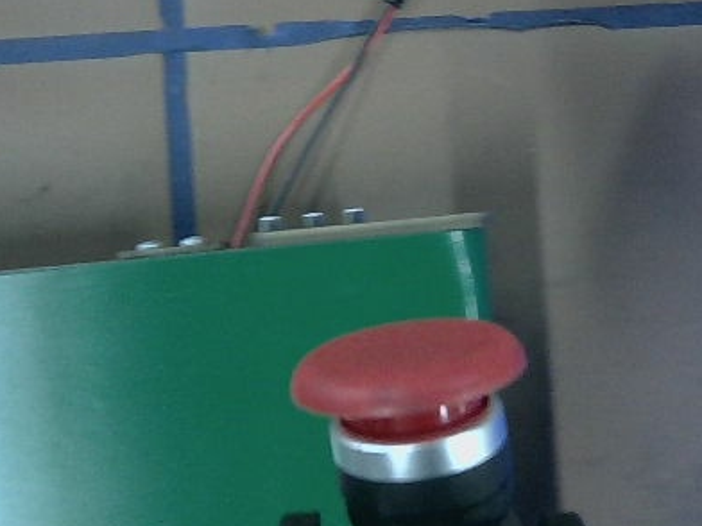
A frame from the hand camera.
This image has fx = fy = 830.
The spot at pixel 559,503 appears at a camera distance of 360mm.
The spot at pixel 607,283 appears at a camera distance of 357mm.
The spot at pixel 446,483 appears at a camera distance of 137mm.
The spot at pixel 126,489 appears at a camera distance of 280mm.
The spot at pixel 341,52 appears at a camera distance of 346mm.
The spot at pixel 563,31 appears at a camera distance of 351mm.
